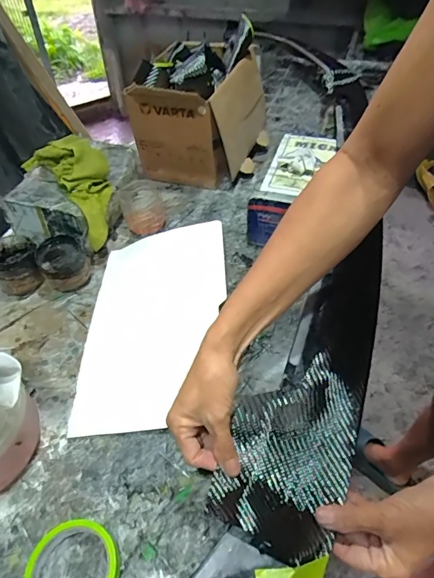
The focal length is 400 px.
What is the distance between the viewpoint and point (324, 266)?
404 millimetres

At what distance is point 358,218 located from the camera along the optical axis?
392 millimetres

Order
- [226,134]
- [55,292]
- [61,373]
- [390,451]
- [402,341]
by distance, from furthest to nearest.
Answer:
[402,341]
[390,451]
[226,134]
[55,292]
[61,373]

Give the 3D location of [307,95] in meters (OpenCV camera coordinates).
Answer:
(0.264, -0.568, 1.185)

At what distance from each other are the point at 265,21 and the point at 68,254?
224.4cm

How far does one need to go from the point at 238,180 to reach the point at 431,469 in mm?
1076

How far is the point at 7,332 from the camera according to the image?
0.655m

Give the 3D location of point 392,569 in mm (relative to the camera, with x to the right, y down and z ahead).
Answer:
(144, 230, 331)

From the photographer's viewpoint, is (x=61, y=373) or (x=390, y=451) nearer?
(x=61, y=373)

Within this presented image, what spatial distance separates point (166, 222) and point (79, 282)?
218 mm

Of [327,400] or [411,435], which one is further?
[411,435]

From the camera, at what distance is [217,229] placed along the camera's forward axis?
2.353 feet

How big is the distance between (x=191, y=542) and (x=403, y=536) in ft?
0.701

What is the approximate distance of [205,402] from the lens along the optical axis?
1.246ft

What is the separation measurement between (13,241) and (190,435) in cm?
50.2

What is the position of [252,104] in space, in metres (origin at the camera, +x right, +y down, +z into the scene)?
(0.077, -0.410, 0.898)

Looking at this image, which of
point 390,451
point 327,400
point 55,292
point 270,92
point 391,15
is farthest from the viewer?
point 391,15

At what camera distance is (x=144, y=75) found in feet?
2.500

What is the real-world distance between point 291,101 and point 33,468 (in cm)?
111.7

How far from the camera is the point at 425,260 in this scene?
1.897m

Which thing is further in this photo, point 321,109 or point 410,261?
point 410,261

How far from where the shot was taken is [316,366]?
1.430 ft

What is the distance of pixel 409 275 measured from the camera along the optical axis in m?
1.830
